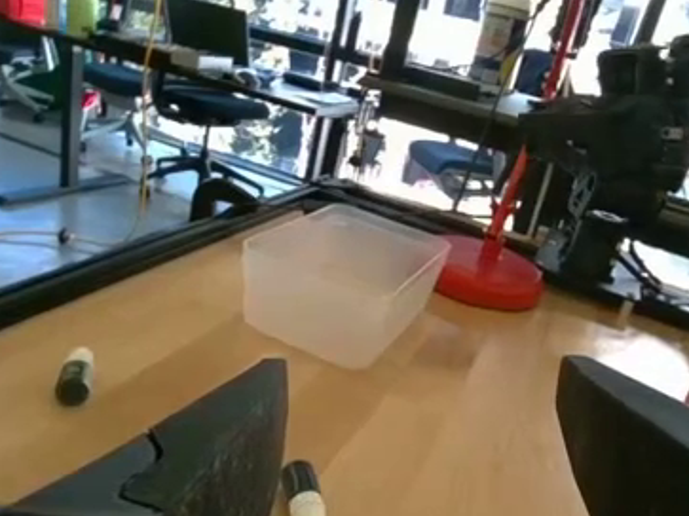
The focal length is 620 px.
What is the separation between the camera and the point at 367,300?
1.409 ft

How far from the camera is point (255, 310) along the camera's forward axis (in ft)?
1.58

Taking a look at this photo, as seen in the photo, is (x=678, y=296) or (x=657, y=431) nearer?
(x=657, y=431)

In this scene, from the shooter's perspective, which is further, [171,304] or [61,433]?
[171,304]

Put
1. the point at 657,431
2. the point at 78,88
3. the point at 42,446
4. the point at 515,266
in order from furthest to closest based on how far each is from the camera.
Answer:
1. the point at 78,88
2. the point at 515,266
3. the point at 42,446
4. the point at 657,431

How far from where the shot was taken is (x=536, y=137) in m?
0.57

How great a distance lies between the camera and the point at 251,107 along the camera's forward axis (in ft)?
9.47

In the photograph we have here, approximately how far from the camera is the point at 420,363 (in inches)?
19.28

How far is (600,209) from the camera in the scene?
2.272 feet

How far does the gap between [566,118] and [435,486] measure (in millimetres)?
352

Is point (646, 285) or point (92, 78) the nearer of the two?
point (646, 285)

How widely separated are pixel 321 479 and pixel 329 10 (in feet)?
9.22

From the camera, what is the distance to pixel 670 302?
70.0 centimetres

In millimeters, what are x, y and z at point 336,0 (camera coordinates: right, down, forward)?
(-33, -1169, 2826)

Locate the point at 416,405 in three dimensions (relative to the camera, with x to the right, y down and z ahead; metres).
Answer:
(0.051, 0.105, 0.433)

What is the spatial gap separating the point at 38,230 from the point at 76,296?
8.248ft

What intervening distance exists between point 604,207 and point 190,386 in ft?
1.66

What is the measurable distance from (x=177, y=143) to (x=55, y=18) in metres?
1.17

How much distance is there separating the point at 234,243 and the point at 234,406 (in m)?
0.56

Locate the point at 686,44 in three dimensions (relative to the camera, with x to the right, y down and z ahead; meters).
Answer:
(0.323, -0.202, 0.576)

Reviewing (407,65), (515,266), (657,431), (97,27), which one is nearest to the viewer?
(657,431)

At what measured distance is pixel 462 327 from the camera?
571 mm

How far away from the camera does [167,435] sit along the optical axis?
0.07 meters
